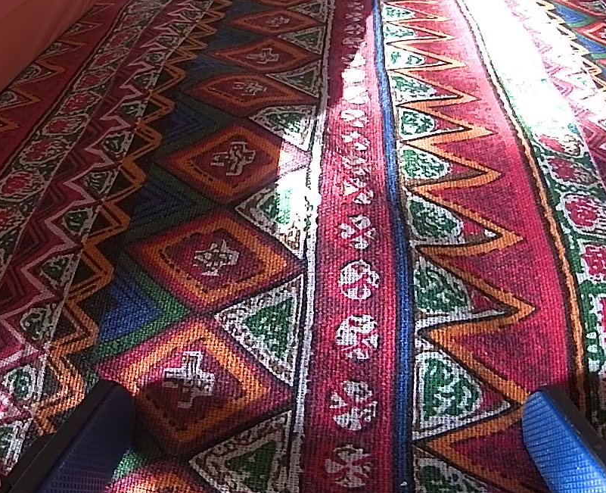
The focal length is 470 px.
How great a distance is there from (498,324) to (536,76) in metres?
0.150

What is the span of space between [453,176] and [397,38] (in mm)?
103

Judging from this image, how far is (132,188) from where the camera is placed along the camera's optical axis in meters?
0.141

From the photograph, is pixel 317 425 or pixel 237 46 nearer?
pixel 317 425

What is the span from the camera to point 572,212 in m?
0.141

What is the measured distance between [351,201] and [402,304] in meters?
0.038

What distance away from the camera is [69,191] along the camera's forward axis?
141 millimetres

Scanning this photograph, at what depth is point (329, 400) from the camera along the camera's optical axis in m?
0.101

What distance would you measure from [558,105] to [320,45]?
0.378ft

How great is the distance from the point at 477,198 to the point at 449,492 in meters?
0.092

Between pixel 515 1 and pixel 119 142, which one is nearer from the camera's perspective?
pixel 119 142

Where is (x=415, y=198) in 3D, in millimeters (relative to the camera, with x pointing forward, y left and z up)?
(142, -35, 15)

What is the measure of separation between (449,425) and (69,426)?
0.082m

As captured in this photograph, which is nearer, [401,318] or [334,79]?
[401,318]

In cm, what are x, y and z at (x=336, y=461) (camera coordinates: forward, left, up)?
(9.2, -0.7, -4.6)

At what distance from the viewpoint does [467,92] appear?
0.184m

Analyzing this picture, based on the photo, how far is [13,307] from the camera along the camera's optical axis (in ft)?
0.369

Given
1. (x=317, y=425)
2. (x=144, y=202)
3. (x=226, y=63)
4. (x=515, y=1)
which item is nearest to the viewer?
(x=317, y=425)

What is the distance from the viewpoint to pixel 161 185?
5.59 inches

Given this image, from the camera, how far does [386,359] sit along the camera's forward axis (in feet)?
0.353

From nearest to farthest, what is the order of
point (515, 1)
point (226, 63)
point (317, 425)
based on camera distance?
1. point (317, 425)
2. point (226, 63)
3. point (515, 1)

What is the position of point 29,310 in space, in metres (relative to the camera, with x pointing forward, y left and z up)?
(0.112, 0.076, -0.018)

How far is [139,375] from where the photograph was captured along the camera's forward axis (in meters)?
0.103
